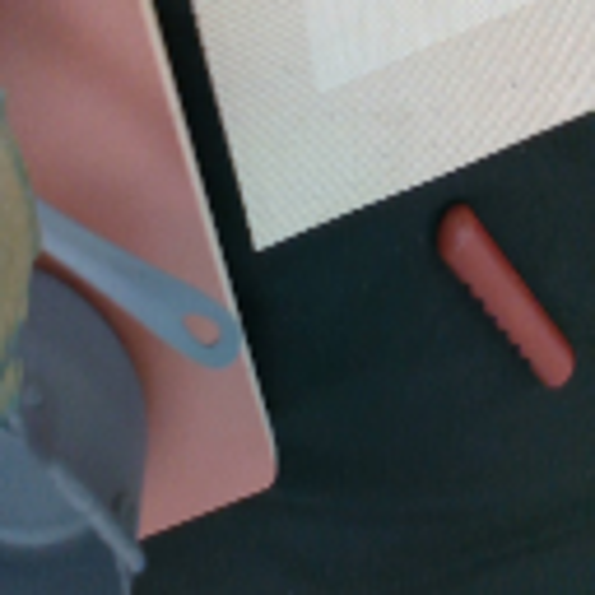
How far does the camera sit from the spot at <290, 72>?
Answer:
Roughly 0.210 m
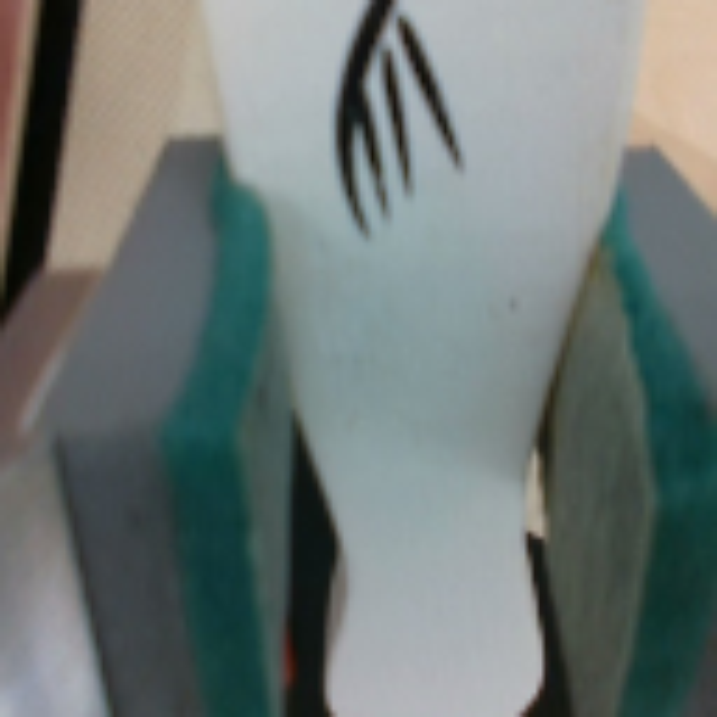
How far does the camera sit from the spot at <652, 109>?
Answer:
Roughly 0.261 m
